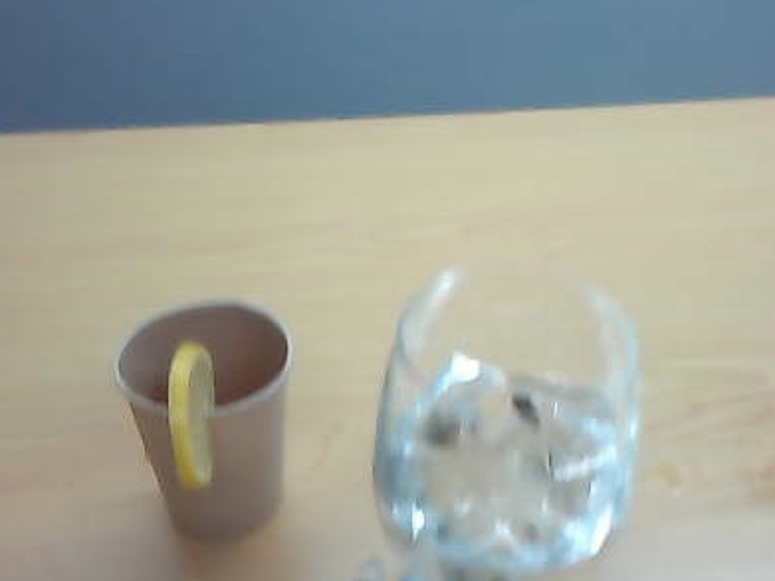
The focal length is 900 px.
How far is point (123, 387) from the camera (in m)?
0.36
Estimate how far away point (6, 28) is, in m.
1.64
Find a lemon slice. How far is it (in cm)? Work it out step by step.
Location: (191, 387)
Edges: (191, 342), (191, 488)
Size in pixels = 488 − 342 = 146 px
Real size ≈ 5.6 cm
Distance from the camera = focal length × real size / size in pixels = 900 × 5.6 / 146 = 34.5 cm
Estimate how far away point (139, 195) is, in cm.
66.4
